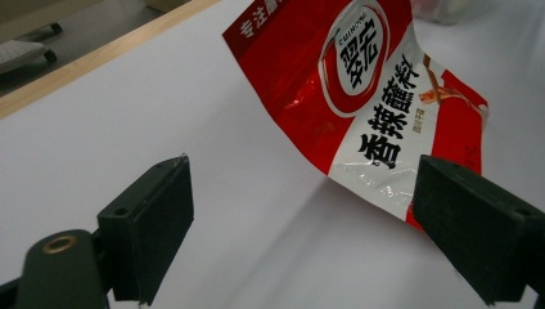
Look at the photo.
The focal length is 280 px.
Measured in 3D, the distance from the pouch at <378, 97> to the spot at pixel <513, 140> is 13 cm.
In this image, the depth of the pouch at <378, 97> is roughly 21 cm.
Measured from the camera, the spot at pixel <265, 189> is 23 cm away.
